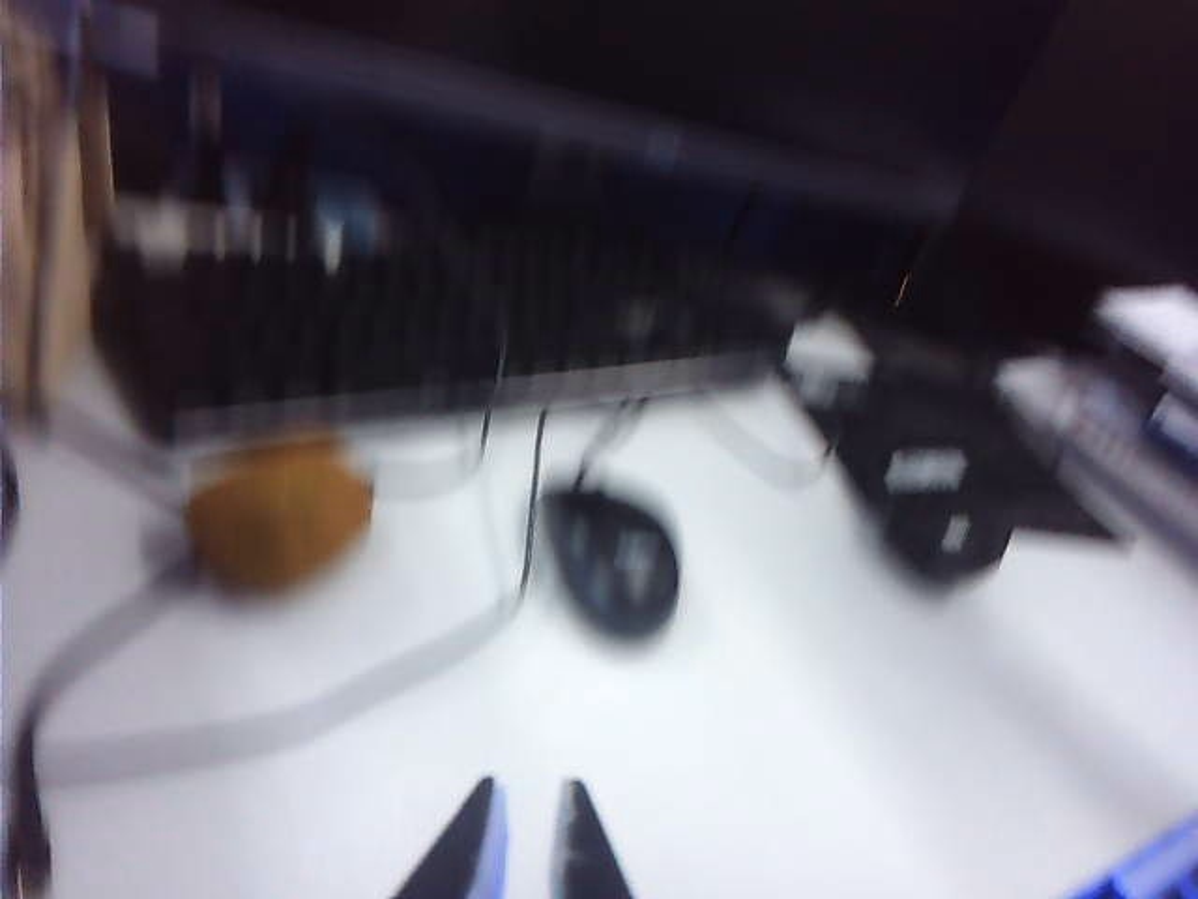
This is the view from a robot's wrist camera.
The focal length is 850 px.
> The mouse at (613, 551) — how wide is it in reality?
roughly 5.4 cm
